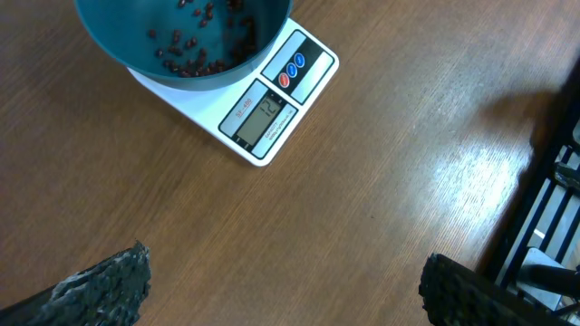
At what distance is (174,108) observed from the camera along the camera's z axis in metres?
0.32

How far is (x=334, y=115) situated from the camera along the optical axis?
331 millimetres

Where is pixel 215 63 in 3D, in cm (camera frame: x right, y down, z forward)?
(-7.4, -9.7, 28.7)

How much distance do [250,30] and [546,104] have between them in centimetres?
36.9

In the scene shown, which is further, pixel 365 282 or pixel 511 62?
pixel 511 62

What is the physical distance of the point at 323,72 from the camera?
0.32m

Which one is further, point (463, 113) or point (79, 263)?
point (463, 113)

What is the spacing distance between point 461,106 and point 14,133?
0.49 m

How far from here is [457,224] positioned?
0.32 metres

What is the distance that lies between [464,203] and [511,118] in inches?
4.95

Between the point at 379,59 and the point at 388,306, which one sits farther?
the point at 379,59

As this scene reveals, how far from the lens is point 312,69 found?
319mm

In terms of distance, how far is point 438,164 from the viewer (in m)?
0.33

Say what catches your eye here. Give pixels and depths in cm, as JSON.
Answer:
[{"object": "scale display", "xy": [263, 114], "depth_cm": 30.4}, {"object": "bowl", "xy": [136, 45], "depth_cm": 27.1}]

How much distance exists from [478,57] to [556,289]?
0.27m

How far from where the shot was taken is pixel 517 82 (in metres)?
0.36

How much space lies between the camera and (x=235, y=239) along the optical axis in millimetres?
298

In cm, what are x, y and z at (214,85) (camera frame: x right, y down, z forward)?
(-6.4, -6.5, 24.7)
